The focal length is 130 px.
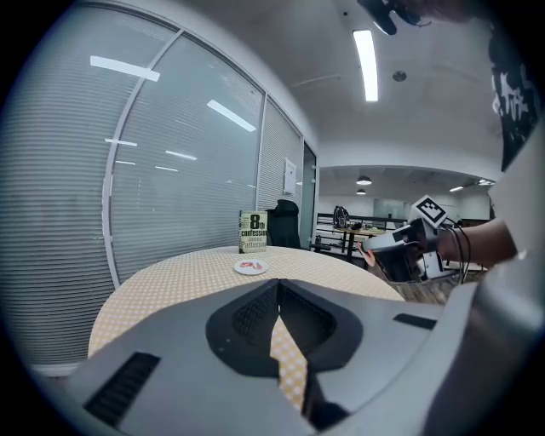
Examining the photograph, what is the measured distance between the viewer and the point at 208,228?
2.779 ft

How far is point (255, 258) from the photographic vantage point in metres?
0.68

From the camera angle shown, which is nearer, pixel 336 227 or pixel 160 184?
pixel 160 184

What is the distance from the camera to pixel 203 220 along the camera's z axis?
2.664 feet

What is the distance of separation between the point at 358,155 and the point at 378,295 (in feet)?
10.05

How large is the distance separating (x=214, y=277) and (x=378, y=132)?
3694 millimetres

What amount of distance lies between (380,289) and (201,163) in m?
1.15

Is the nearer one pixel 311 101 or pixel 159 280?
pixel 159 280

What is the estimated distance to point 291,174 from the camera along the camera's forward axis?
5.905ft

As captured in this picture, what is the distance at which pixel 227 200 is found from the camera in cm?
97.2

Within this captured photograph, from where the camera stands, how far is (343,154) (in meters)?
2.59

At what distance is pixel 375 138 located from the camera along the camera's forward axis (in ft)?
7.01

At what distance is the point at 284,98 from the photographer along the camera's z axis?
1504 millimetres

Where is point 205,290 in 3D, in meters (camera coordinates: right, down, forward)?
(-0.220, 0.236, 0.355)

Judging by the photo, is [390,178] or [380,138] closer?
[380,138]

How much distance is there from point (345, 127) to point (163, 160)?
138.99 inches

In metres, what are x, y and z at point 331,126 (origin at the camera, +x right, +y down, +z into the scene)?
(1.430, -2.271, 2.654)

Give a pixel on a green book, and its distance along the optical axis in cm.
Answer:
(252, 232), 75.4 cm
